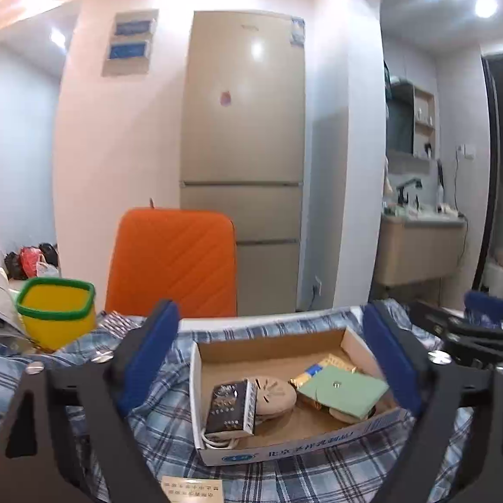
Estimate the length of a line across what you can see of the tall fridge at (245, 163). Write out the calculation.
Physical span ≈ 50.8 cm
Opposite edges: (181, 162), (303, 165)
Span in the image = √((303 − 181)² + (165 − 162)²) = 122 px
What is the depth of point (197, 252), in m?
0.642
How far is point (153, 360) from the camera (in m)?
0.073
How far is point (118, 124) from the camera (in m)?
1.316
